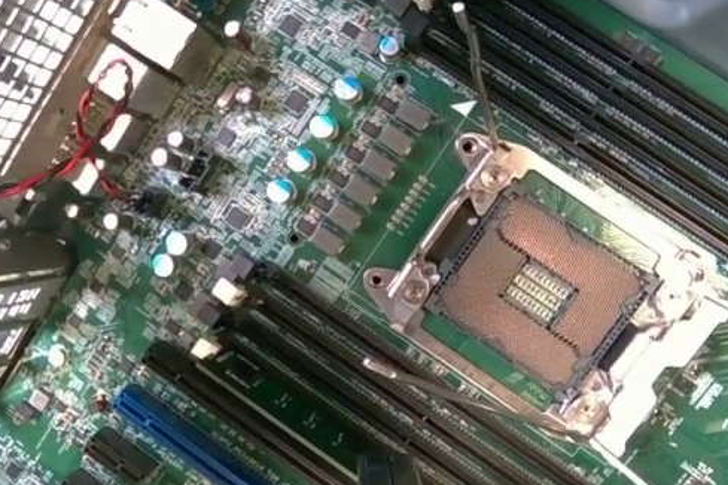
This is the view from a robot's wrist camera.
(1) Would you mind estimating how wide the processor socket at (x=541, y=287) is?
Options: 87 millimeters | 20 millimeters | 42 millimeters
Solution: 87 millimeters
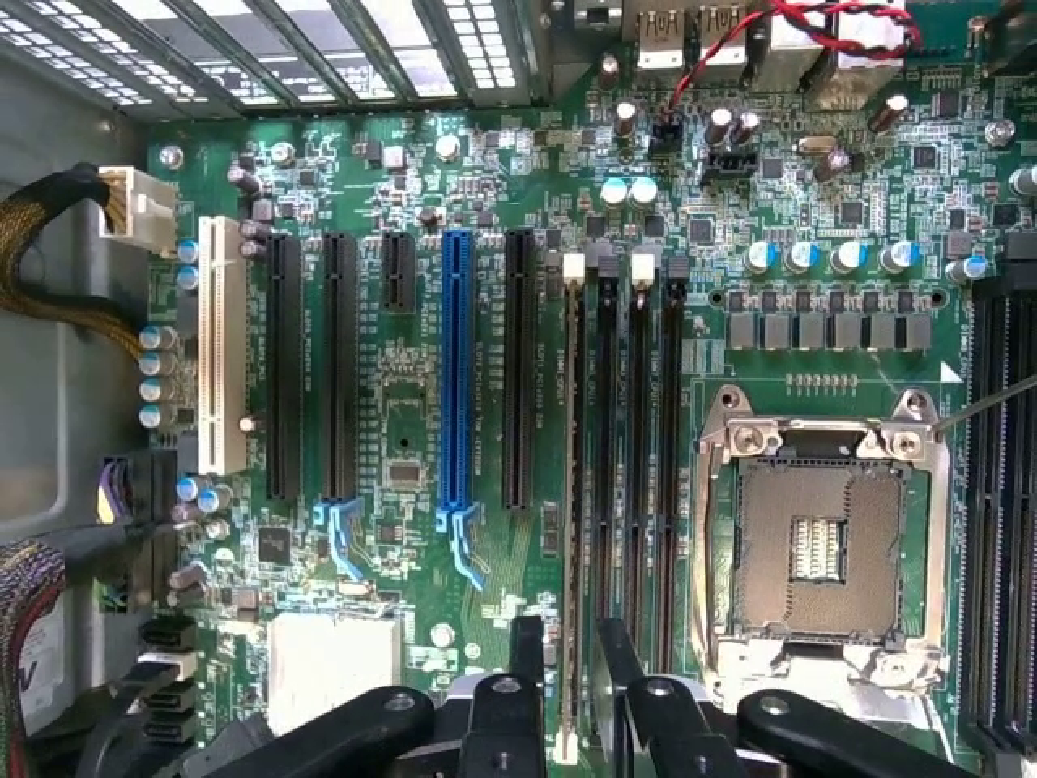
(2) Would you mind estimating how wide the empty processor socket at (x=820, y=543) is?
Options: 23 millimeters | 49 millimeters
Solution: 49 millimeters
